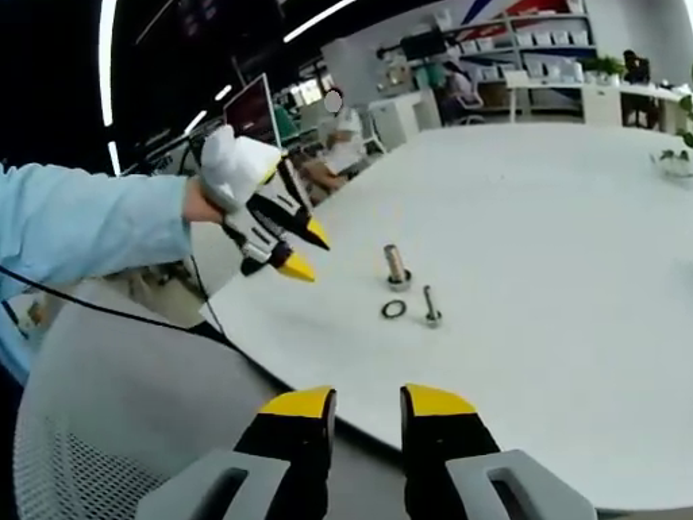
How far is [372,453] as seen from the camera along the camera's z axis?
0.751 ft

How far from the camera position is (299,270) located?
33.4 cm

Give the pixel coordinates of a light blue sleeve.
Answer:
(65, 241)

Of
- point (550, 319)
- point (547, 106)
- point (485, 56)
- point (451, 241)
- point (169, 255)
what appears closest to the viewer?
point (550, 319)

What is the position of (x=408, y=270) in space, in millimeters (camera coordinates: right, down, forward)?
(90, 16, 407)

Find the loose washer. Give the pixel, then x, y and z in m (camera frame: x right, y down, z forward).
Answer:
(393,308), at (0.064, 0.066, 0.379)

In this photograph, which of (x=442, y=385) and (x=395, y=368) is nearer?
(x=442, y=385)

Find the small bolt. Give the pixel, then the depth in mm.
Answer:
(430,305), 313 mm

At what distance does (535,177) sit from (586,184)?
127 millimetres

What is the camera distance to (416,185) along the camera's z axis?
2.273 feet

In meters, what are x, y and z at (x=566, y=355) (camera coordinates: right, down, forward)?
(0.225, 0.099, 0.218)

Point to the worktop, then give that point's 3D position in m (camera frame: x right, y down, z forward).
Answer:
(551, 234), at (0.323, -0.041, 0.366)

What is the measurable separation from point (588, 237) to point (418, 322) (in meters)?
0.307

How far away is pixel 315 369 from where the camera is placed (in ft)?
1.119

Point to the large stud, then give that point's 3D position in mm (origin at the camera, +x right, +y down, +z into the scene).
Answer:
(396, 265), at (68, 7, 385)

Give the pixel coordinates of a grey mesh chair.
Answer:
(106,423)

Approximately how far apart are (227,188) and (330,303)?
244 millimetres

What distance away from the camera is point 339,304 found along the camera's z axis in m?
0.429

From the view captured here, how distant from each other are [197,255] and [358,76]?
14.775 feet

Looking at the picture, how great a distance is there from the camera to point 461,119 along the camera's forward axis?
12.798 ft

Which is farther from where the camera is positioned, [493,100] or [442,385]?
[493,100]

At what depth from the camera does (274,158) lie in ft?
0.906

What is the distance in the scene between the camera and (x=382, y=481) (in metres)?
0.200
